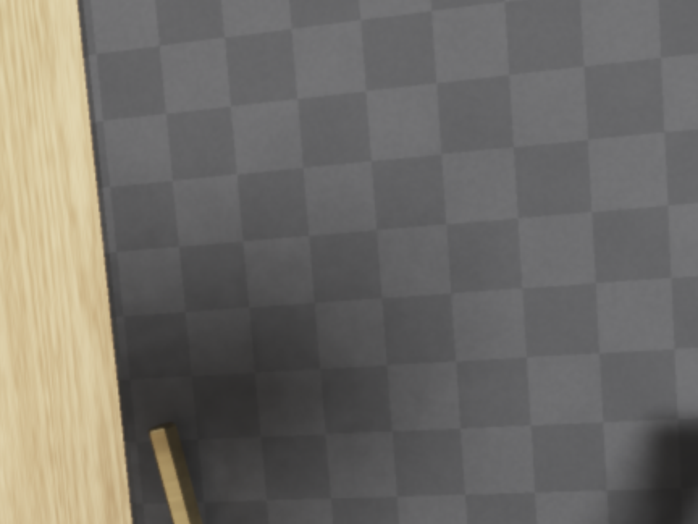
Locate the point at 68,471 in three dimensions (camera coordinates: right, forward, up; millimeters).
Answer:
(-457, 1038, -341)

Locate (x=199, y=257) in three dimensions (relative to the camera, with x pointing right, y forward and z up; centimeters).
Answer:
(-2.5, 10.8, 0.1)

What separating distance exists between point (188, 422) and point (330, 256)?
3.7cm

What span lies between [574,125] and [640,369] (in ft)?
0.127

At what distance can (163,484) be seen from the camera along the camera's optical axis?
106 millimetres

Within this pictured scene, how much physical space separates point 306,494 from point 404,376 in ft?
0.085

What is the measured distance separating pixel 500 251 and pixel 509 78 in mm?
26

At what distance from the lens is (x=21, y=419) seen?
3.408 feet

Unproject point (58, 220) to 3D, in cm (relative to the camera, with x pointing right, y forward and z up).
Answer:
(-45.9, 101.7, 6.5)

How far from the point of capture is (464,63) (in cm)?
10.4

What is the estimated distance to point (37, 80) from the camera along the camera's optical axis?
1.007m

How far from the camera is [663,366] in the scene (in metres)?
0.104

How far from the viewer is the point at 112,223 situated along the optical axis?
0.109 metres

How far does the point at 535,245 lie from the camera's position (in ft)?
0.343

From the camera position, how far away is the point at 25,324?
3.378 ft

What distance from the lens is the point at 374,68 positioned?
105 millimetres

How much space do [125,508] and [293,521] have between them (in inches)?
41.43
